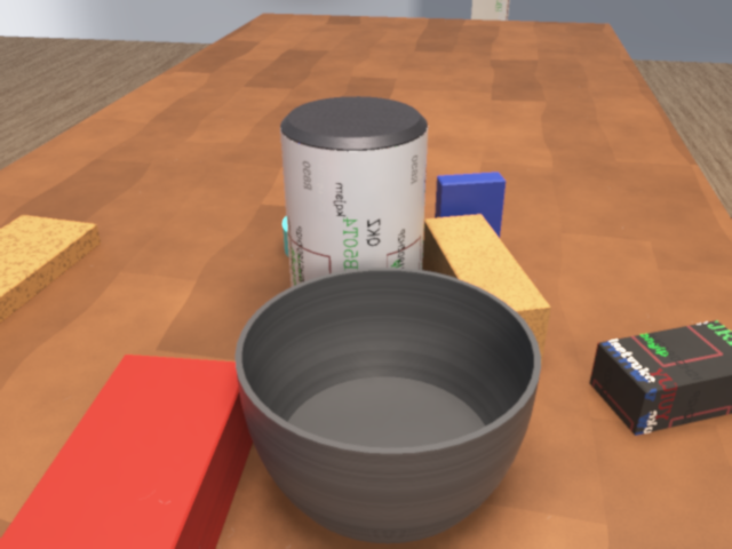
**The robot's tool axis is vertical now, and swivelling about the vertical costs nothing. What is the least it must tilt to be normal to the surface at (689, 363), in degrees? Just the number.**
0

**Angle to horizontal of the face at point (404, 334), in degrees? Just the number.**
77

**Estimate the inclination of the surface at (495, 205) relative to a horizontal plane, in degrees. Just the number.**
90

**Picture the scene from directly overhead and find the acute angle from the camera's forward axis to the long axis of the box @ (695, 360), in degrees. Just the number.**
74

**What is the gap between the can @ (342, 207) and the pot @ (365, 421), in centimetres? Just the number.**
2.9

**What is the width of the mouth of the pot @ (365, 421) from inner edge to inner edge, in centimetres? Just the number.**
11.0

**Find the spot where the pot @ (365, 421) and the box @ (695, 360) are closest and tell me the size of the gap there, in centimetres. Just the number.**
5.3

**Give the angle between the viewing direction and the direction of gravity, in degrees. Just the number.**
59

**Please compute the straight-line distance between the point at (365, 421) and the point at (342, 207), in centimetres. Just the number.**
10.1

